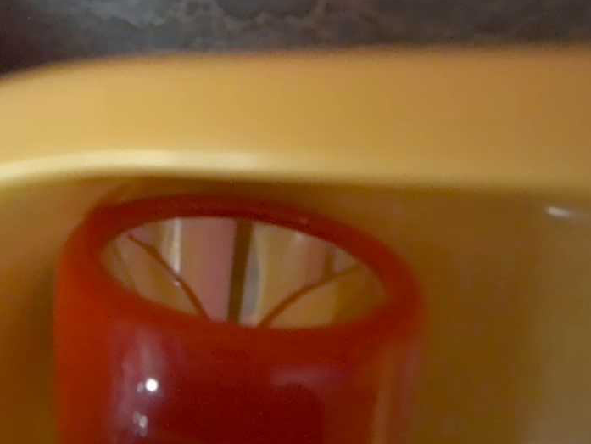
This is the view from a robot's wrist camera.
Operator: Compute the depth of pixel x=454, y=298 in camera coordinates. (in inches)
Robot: 3.7
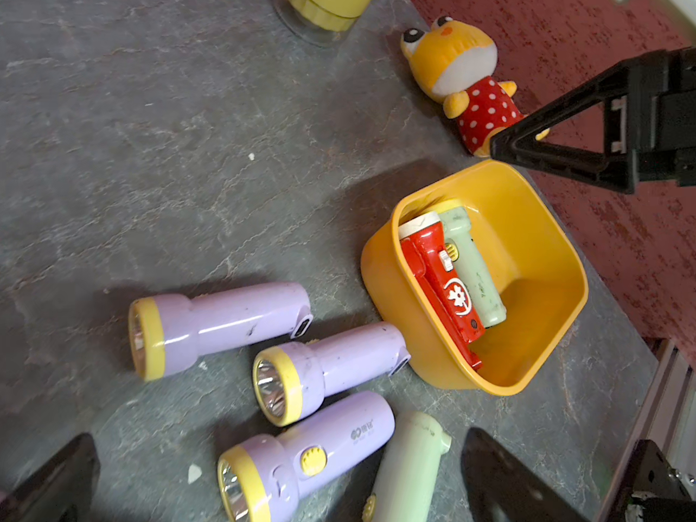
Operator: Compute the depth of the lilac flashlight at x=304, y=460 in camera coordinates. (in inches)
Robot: 8.6
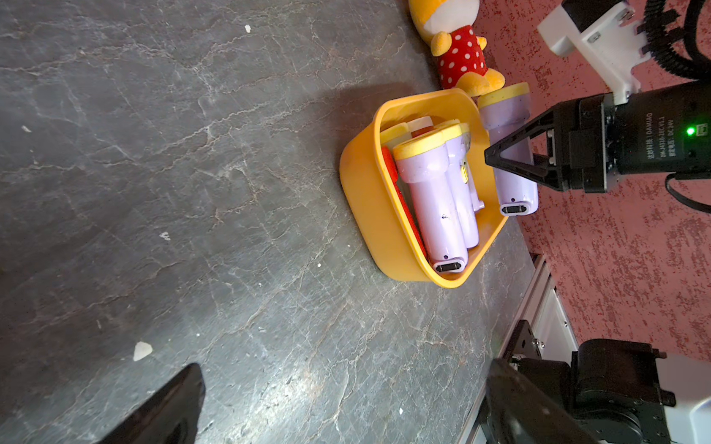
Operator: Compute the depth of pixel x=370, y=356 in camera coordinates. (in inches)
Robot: 10.0
